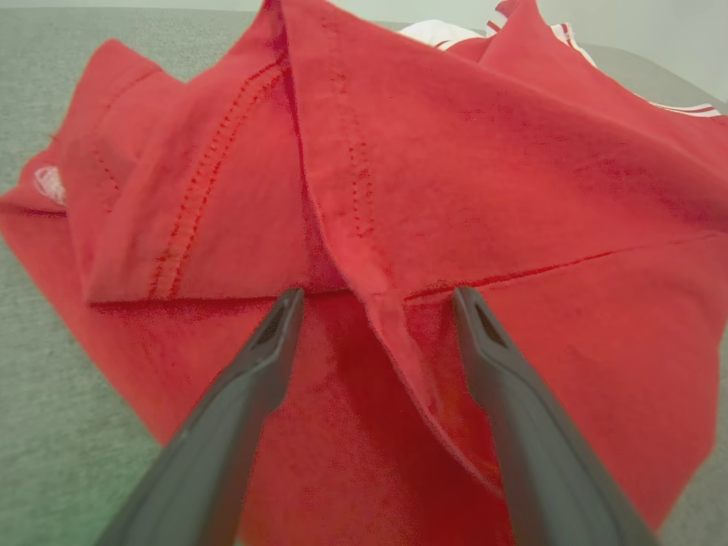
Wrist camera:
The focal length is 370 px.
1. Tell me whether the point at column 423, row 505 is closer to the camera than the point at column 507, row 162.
yes
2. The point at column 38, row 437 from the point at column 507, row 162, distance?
approximately 159 mm
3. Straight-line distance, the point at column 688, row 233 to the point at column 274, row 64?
approximately 189 mm
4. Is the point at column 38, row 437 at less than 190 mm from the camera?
yes
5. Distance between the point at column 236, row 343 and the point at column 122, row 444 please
approximately 36 mm
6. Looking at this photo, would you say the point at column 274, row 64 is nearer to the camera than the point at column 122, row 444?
no
